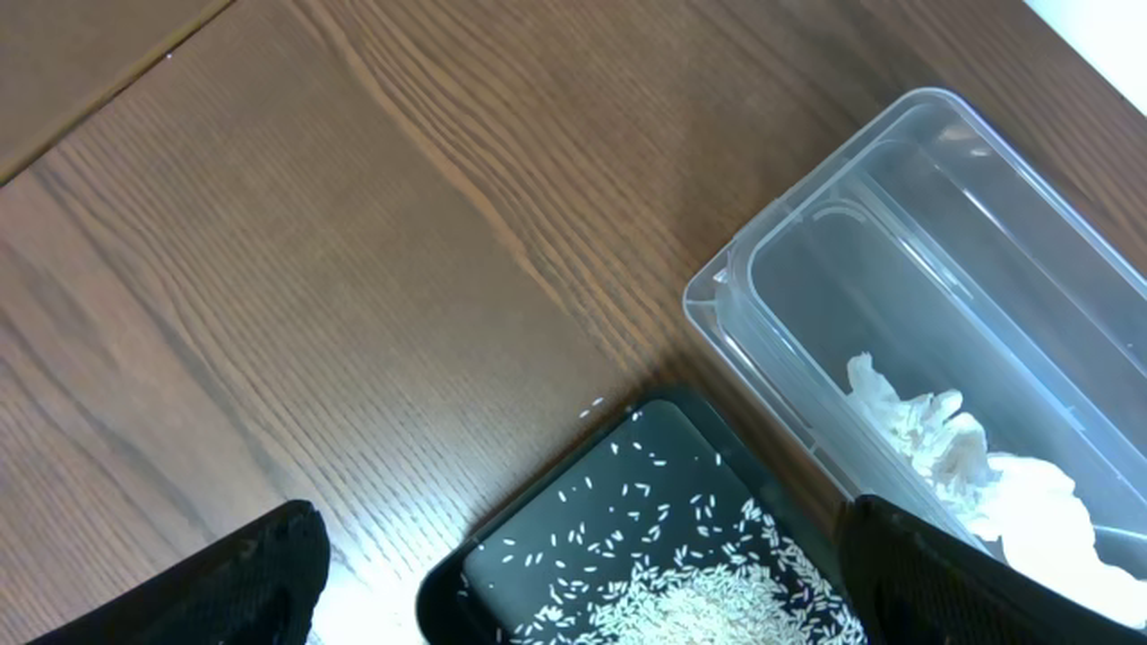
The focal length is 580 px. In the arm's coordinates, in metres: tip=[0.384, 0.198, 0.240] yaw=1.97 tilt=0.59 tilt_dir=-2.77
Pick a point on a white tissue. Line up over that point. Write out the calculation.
White tissue: pixel (1006, 491)
Going straight down, the gripper lands at: (566, 435)
Error right in the picture ≈ 0.227 m
Error up in the picture ≈ -0.024 m
Picture right, in the arm's axes = (cos(yaw), sin(yaw)) = (cos(1.97), sin(1.97)) = (-0.389, 0.921)
Picture up, in the arm's axes = (-sin(yaw), cos(yaw)) = (-0.921, -0.389)
Move = error right * picture right + error up * picture up = 0.227 * (-0.389, 0.921) + (-0.024) * (-0.921, -0.389) = (-0.066, 0.218) m
Target = tip + move = (0.384, 0.198) + (-0.066, 0.218) = (0.318, 0.416) m
Length of the move = sqrt((-0.066)^2 + 0.218^2) = 0.228 m
Lined up already (within 0.02 m)? 0.228 >= 0.02, so no
